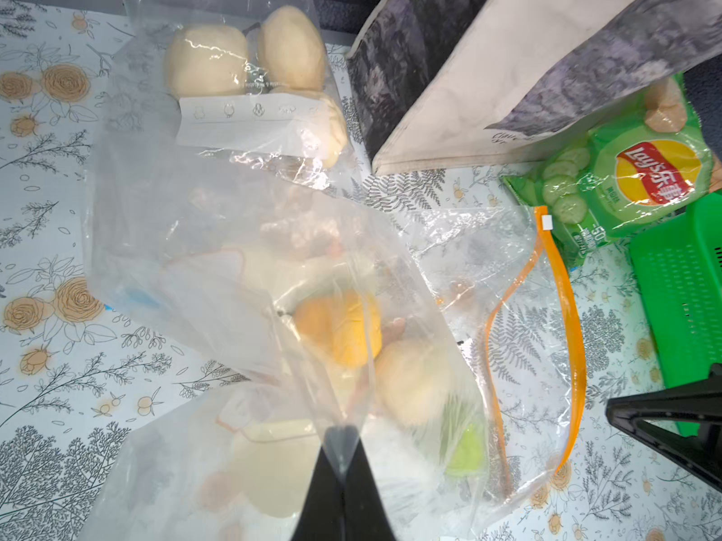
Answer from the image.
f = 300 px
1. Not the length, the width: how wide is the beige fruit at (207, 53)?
7.4 cm.
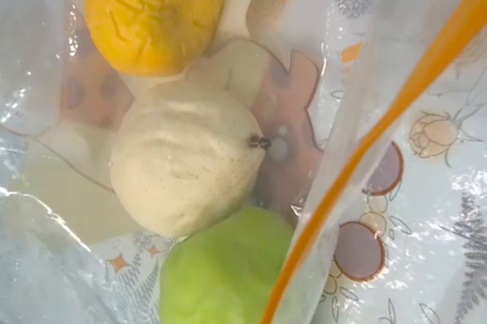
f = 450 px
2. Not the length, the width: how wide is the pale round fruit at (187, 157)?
6.4 cm.
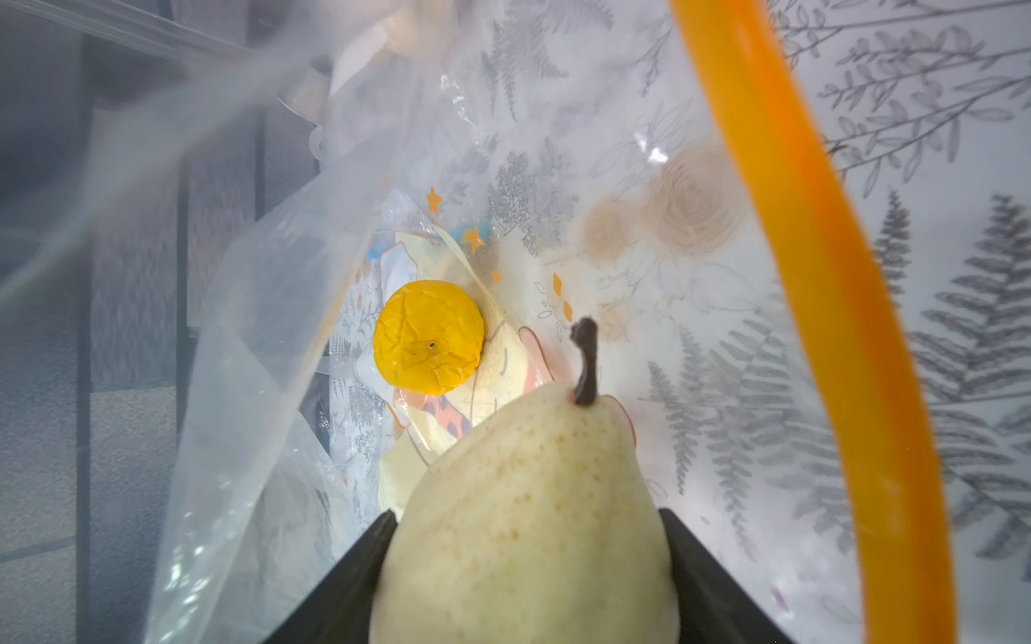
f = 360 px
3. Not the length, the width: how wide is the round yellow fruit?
7.2 cm.
